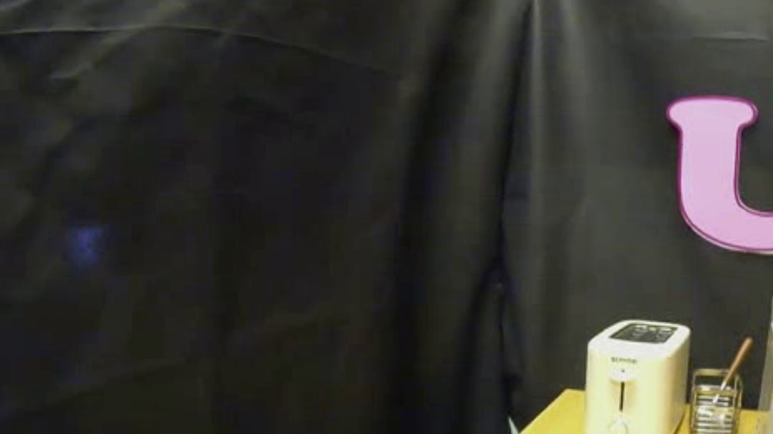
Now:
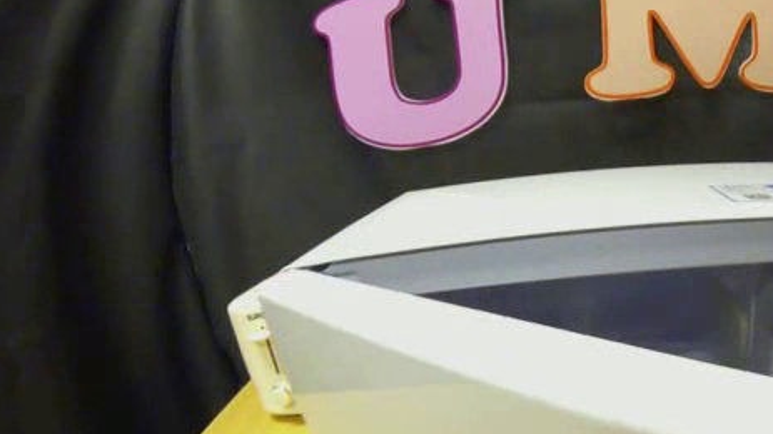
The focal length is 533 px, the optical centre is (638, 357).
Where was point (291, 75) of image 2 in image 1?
[631, 150]
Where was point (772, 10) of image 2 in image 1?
out of view
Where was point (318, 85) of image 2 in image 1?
[658, 168]
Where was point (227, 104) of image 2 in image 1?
[574, 162]
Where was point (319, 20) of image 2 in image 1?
[673, 111]
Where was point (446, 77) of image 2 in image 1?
out of view
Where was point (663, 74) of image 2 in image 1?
out of view
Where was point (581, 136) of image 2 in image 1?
out of view
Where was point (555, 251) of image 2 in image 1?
out of view
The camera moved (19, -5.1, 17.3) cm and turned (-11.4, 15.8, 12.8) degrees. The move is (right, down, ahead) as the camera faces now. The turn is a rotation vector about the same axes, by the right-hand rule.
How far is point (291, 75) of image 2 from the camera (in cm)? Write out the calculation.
Same point in image 1: (631, 150)
Lens distortion: too large to triangulate
Depth ~ 54.7 cm
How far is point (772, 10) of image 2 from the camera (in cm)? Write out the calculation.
Same point in image 1: out of view, so can't triangulate
Depth ~ 54.8 cm
